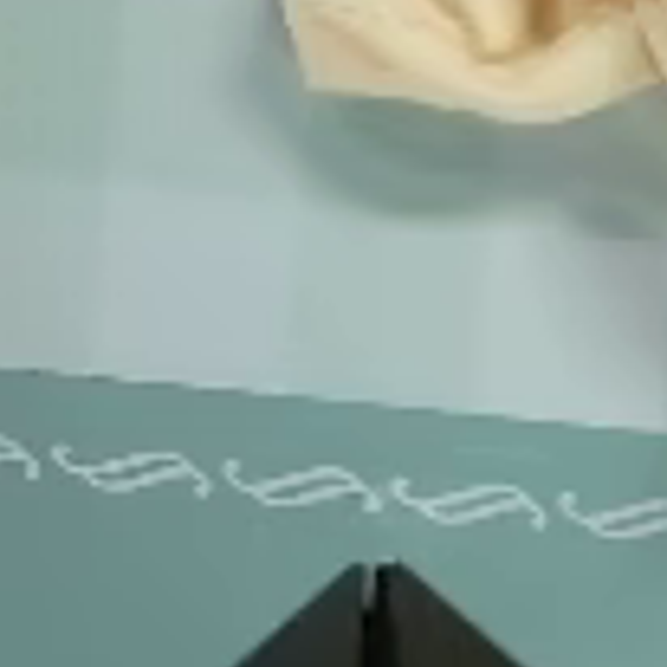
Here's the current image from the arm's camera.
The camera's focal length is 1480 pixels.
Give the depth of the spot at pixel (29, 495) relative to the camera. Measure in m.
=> 0.316 meters.
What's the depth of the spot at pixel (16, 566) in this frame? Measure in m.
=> 0.318 meters.
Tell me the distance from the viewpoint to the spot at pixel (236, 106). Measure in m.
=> 0.306 meters.
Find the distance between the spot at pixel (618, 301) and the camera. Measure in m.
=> 0.309 meters.
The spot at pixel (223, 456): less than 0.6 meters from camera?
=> Yes.
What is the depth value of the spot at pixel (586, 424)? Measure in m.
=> 0.312 meters.
